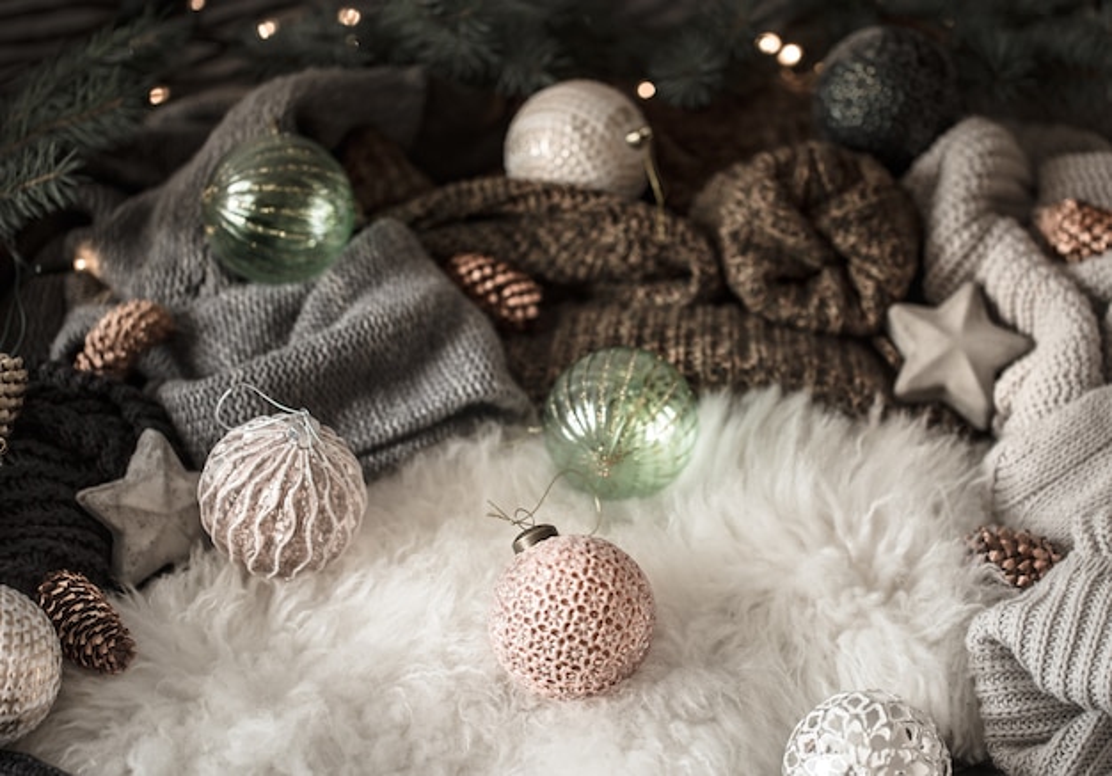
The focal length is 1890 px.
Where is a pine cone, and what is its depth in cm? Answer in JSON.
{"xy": [86, 622], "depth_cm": 87.4}
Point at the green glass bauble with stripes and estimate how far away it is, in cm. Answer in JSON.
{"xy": [278, 210], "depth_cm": 102.5}
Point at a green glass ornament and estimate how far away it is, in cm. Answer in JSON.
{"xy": [620, 423], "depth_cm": 96.4}
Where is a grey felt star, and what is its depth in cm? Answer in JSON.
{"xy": [148, 510], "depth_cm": 93.8}
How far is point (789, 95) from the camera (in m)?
1.244
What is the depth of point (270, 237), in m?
1.030
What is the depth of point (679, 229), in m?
1.091
